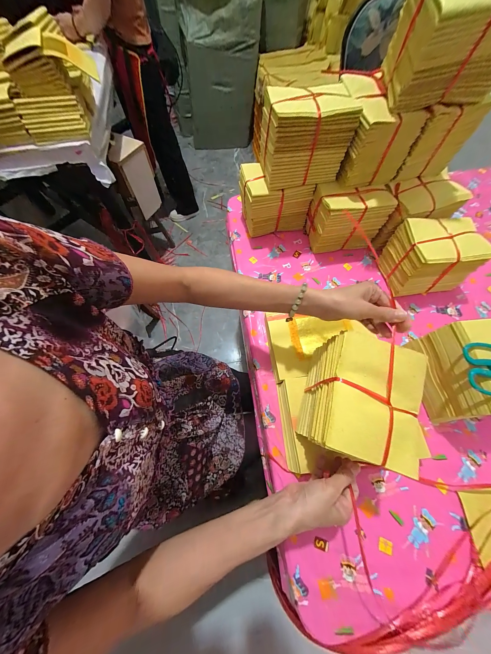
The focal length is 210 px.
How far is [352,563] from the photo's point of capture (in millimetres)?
342

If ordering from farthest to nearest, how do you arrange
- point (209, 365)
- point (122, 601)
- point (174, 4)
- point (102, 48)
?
point (174, 4) > point (102, 48) > point (209, 365) > point (122, 601)

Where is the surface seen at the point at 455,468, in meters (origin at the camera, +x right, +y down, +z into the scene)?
(0.396, 0.267, 0.396)

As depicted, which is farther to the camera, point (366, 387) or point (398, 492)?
point (398, 492)

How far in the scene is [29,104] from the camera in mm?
612

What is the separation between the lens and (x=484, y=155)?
0.683 meters

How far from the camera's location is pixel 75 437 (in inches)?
6.88

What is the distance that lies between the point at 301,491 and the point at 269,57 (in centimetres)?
231.8

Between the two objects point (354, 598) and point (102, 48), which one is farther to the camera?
point (102, 48)

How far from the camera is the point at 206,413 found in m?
0.548

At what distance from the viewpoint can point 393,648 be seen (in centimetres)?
29.6

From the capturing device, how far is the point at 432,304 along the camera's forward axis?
52.9 centimetres

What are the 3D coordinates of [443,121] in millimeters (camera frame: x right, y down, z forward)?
(380, -395, 403)

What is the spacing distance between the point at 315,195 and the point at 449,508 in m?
0.698

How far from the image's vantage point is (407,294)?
1.739 feet

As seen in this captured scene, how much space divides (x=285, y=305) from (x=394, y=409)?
0.683 feet

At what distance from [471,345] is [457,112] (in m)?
0.434

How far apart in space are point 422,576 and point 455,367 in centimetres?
34.4

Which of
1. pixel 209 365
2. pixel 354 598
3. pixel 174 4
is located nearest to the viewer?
pixel 354 598

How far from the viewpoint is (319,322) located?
466 millimetres

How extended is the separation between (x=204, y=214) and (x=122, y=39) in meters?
0.861

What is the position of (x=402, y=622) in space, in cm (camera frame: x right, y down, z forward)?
(23.1, 43.5, 30.9)
